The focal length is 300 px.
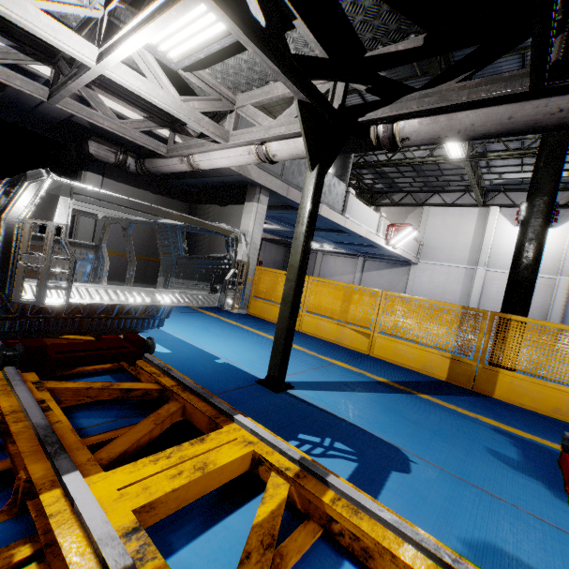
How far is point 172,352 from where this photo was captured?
14.5ft

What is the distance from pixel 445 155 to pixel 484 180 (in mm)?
4113

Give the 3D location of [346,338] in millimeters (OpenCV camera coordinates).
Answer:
(1476, 1304, 7213)

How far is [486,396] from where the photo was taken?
5343mm

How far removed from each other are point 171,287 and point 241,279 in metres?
1.30

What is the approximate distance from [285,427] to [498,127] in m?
3.57

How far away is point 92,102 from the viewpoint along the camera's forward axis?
507 cm

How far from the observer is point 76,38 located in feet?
10.6

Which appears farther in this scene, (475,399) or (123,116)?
(123,116)

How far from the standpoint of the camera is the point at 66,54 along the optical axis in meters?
4.32

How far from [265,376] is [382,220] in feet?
44.0

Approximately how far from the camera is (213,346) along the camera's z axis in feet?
16.9

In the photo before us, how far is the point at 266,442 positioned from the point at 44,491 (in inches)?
51.2

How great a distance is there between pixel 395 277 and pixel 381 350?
57.6 feet

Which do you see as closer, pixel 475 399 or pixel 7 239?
pixel 7 239

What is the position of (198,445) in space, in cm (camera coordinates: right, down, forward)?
(-59, 110, 204)

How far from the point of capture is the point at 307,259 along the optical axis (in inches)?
152

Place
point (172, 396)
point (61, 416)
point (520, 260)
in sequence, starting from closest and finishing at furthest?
point (61, 416), point (172, 396), point (520, 260)

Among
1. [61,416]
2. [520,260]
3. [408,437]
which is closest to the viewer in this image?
[61,416]

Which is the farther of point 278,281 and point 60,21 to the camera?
point 278,281

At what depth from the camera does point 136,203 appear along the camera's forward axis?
2026mm

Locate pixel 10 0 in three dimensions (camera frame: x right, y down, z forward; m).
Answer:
(-2.61, -2.71, 2.82)

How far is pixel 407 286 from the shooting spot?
22165 mm
